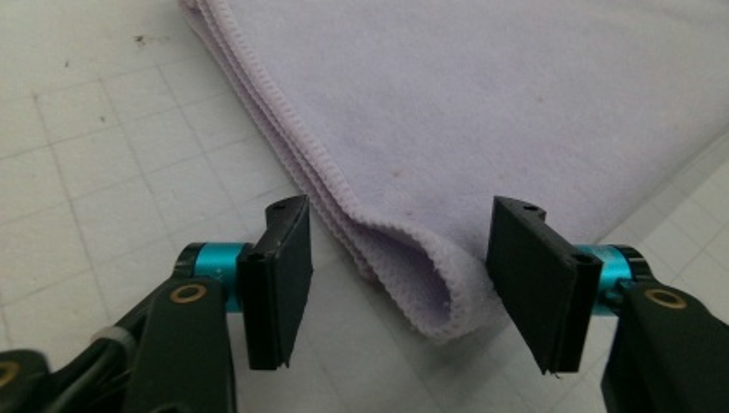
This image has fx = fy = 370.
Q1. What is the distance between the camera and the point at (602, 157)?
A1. 13.6 centimetres.

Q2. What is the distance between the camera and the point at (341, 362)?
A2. 9.5 centimetres.

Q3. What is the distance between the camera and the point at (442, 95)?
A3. 13.7 centimetres.

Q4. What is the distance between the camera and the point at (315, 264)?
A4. 10.7 centimetres.

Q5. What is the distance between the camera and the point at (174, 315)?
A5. 6.0 centimetres.

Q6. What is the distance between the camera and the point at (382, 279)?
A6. 9.1 centimetres.

